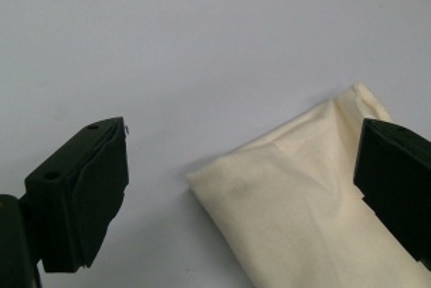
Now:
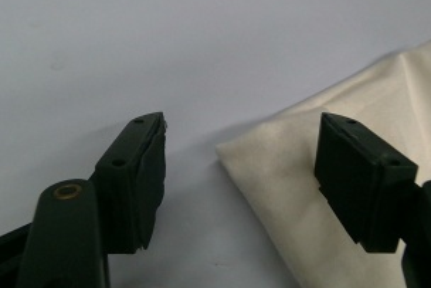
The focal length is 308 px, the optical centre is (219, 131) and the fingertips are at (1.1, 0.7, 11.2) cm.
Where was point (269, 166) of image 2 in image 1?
[226, 189]
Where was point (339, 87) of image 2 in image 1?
[286, 126]
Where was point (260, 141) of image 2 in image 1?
[220, 170]
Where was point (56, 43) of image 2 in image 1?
[57, 97]
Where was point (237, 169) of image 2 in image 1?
[203, 193]
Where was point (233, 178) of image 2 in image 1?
[200, 200]
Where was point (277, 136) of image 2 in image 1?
[234, 167]
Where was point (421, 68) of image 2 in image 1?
[345, 112]
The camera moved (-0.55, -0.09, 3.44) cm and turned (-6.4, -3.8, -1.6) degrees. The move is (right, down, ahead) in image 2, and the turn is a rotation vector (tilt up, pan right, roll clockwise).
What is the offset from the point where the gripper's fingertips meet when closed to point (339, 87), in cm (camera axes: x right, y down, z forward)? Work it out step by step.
In image 1: (286, 126)
Lens distortion: small
Without the rotation = (286, 126) rotated by (6.4, 3.8, 1.6) degrees = (309, 93)
Shift in x = 309 - 339 = -30 px
Pixels from centre = 309 - 219 = 90 px
Depth = (focal length × move right - pixels from centre × move ahead) / shift = (308 × (-0.55) - 90 × 3.44) / (-30) = (-169.4 - 309.6) / (-30) = -479 / (-30) = 16.0 cm
Right of the camera = (x - centre x) × depth / focal length = (339 - 219) × 16.0 / 308 = 6.2 cm
Down from the camera = (y - centre y) × depth / focal length = (87 - 131) × 16.0 / 308 = -2.3 cm
Offset = (right, down, depth) - fingertips = (6.2, -2.3, 16.0) - (1.1, 0.7, 11.2) = (5.1, -3.0, 4.8) cm
Between the fingers? no
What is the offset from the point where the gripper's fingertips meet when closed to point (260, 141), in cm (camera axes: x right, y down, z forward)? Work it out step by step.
In image 1: (220, 170)
Lens distortion: small
Without the rotation = (220, 170) rotated by (6.4, 3.8, 1.6) degrees = (240, 136)
Shift in x = 240 - 260 = -20 px
Pixels from centre = 240 - 219 = 21 px
Depth = (focal length × move right - pixels from centre × move ahead) / shift = (308 × (-0.55) - 21 × 3.44) / (-20) = (-169.4 - 72.24) / (-20) = -241.64 / (-20) = 12.1 cm
Right of the camera = (x - centre x) × depth / focal length = (260 - 219) × 12.1 / 308 = 1.6 cm
Down from the camera = (y - centre y) × depth / focal length = (141 - 131) × 12.1 / 308 = 0.4 cm
Offset = (right, down, depth) - fingertips = (1.6, 0.4, 12.1) - (1.1, 0.7, 11.2) = (0.5, -0.3, 0.9) cm
Between the fingers? maybe
